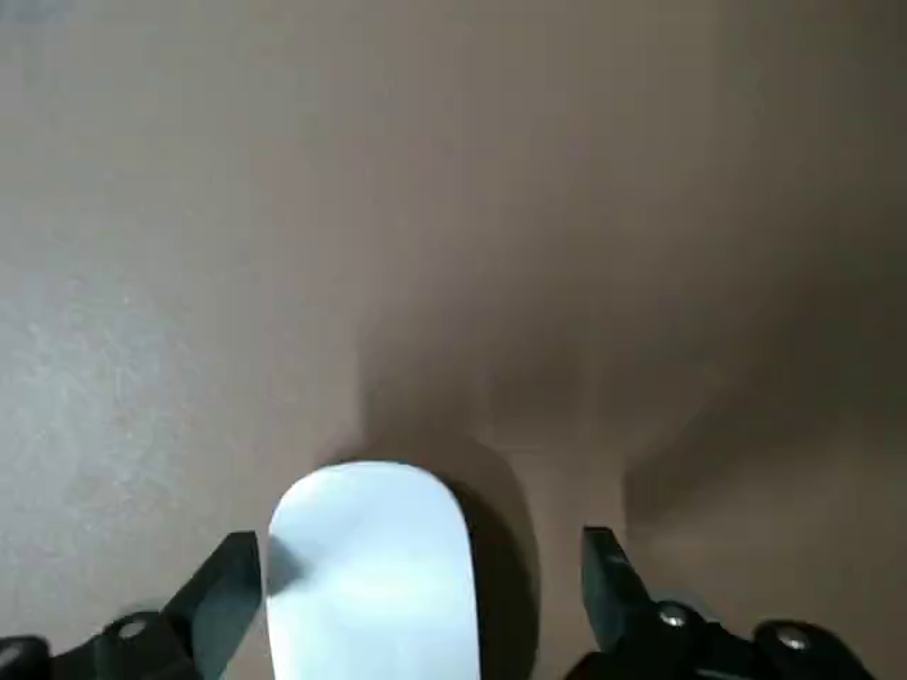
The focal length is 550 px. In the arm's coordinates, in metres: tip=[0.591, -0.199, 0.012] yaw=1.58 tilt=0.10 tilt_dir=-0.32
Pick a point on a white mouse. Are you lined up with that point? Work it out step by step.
White mouse: pixel (370, 567)
Spot straight below the gripper: (425, 534)
Error right in the image ≈ -0.014 m
Error up in the image ≈ -0.004 m
Image right, in the arm's axes = (cos(yaw), sin(yaw)) = (cos(1.58), sin(1.58)) = (-0.009, 1.000)
Image up, in the arm's axes = (-sin(yaw), cos(yaw)) = (-1.000, -0.009)
Move = error right × image right + error up × image up = -0.014 × (-0.009, 1.000) + (-0.004) × (-1.000, -0.009) = (0.004, -0.014) m
Target = tip + move = (0.591, -0.199) + (0.004, -0.014) = (0.595, -0.213) m
Length of the move = √(0.004² + (-0.014)²) = 0.015 m
Lined up (within 0.02 m)? 0.015 < 0.02, so yes
